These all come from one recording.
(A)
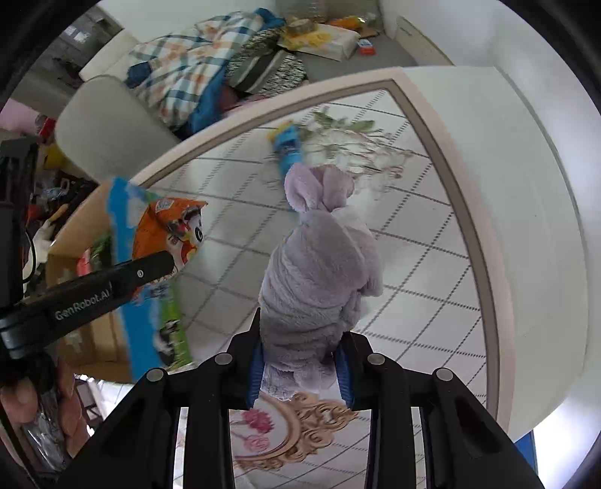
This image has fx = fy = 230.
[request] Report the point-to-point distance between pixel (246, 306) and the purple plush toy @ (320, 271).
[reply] About 20.5 cm.
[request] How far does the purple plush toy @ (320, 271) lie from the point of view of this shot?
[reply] Its depth is about 8.1 cm.
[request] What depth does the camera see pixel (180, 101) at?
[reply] Roughly 56.7 cm from the viewpoint.
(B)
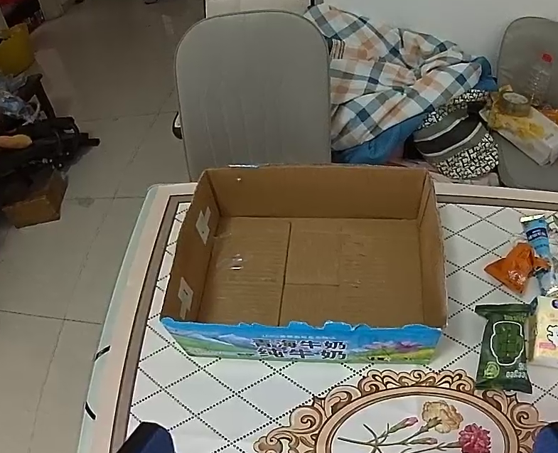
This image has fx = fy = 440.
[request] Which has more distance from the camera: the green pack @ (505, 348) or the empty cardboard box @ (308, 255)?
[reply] The empty cardboard box is deeper.
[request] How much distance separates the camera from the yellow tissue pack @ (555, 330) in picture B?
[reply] Roughly 47.3 cm from the viewpoint.
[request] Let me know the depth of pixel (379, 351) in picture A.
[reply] The depth is 23.2 cm.
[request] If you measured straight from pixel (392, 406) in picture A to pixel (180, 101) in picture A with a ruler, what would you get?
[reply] My estimate is 86.0 cm.
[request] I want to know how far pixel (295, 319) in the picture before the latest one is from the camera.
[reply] Roughly 8.6 cm.
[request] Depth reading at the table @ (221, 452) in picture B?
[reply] Maybe 47.9 cm.
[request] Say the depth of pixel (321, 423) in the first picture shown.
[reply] 23.6 cm, roughly.
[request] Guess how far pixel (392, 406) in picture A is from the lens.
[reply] Roughly 5.2 cm from the viewpoint.
